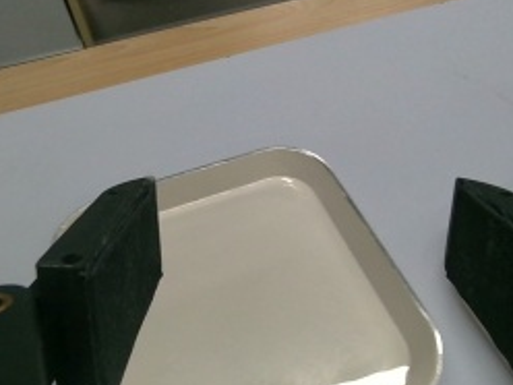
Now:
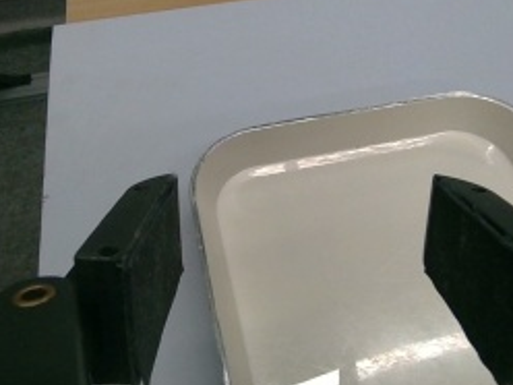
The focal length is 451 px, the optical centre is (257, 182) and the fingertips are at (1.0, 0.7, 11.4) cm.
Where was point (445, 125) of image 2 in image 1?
[268, 172]
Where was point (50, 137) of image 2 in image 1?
out of view
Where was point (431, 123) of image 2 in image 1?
[256, 172]
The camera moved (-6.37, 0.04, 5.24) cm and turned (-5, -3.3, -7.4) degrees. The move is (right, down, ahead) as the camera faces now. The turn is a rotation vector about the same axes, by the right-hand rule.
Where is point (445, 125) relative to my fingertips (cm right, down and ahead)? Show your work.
Same point in image 1: (268, 172)
Lens distortion: small
With the camera's turn undone = (268, 172) rotated by (5, 3.3, 7.4) degrees = (298, 136)
Shift in x = 298 - 445 = -147 px
Pixels from centre = 298 - 257 = 41 px
Depth = (focal length * move right - pixels from centre * move ahead) / shift = (451 * (-6.37) - 41 * 5.24) / (-147) = (-2872.87 - 214.84) / (-147) = -3087.71 / (-147) = 21.0 cm
Right of the camera = (x - centre x) * depth / focal length = (445 - 257) * 21.0 / 451 = 8.8 cm
Down from the camera = (y - centre y) * depth / focal length = (125 - 182) * 21.0 / 451 = -2.7 cm
Offset = (right, down, depth) - fingertips = (8.8, -2.7, 21.0) - (1.0, 0.7, 11.4) = (7.8, -3.4, 9.6) cm
Between the fingers? no
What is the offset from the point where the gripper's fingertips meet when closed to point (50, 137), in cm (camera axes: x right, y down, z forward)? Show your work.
Same point in image 1: out of view, so can't triangulate
Depth: about 21.2 cm
Right of the camera = (x - centre x) * depth / focal length = (50 - 257) * 21.2 / 451 = -9.7 cm
Down from the camera = (y - centre y) * depth / focal length = (137 - 182) * 21.2 / 451 = -2.1 cm
Offset = (right, down, depth) - fingertips = (-9.7, -2.1, 21.2) - (1.0, 0.7, 11.4) = (-10.7, -2.8, 9.8) cm
Between the fingers? no
